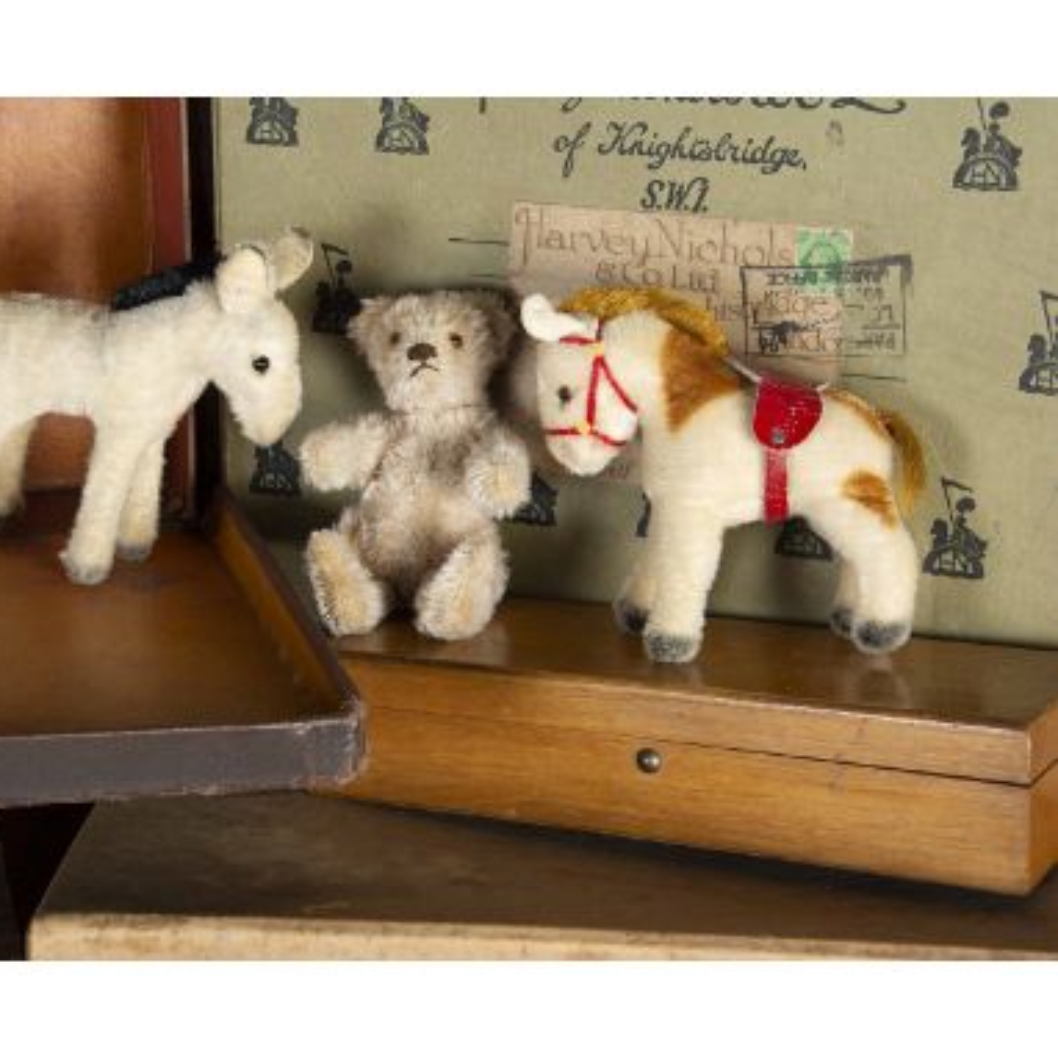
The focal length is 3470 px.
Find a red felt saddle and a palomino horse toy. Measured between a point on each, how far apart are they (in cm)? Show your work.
Red felt saddle: at (782, 433), depth ≈ 102.2 cm
Palomino horse toy: at (724, 461), depth ≈ 102.8 cm
Gap across the image ≈ 1.8 cm
Depth gap = 102.8 - 102.2 = 0.6 cm
Total distance = sqrt(gap across the image^2 + depth gap^2) = sqrt(1.8^2 + 0.6^2) = 1.9 cm
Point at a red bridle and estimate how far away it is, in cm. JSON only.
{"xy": [594, 394], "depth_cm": 103.1}
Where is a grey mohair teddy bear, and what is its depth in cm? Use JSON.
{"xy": [419, 469], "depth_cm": 107.1}
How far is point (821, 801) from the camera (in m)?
1.019
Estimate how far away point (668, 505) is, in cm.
103.7
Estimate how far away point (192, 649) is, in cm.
102.2
